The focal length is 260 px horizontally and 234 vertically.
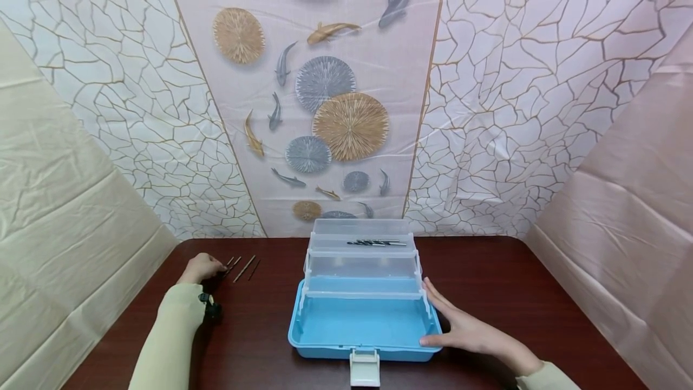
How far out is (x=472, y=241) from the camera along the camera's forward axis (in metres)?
0.742

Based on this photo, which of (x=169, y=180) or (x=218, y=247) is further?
(x=218, y=247)

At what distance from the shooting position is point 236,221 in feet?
2.404

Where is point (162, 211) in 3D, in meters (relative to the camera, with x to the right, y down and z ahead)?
(-0.480, 0.051, 0.705)

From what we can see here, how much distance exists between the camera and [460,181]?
0.611 metres

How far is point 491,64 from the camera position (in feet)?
1.434

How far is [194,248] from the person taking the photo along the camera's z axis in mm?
757

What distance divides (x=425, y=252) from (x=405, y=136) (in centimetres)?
37.3

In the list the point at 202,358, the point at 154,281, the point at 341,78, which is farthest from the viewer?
the point at 154,281

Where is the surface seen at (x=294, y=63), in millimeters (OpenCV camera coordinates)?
(-78, -245, 442)

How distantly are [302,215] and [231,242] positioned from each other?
261mm

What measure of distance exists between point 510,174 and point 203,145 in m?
0.655

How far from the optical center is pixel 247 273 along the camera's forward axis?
676mm

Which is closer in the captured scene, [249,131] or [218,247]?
[249,131]

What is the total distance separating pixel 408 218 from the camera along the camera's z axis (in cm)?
70.3

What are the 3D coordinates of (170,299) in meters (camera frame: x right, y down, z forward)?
(-0.308, 0.211, 0.474)

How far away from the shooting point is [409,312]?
0.559 metres

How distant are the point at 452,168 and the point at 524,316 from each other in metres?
0.396

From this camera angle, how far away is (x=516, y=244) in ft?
2.371

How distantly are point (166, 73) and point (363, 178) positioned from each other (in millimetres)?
431

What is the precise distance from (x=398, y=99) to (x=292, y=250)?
53.8cm

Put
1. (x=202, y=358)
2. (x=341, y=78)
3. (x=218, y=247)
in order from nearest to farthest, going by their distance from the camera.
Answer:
(x=341, y=78)
(x=202, y=358)
(x=218, y=247)
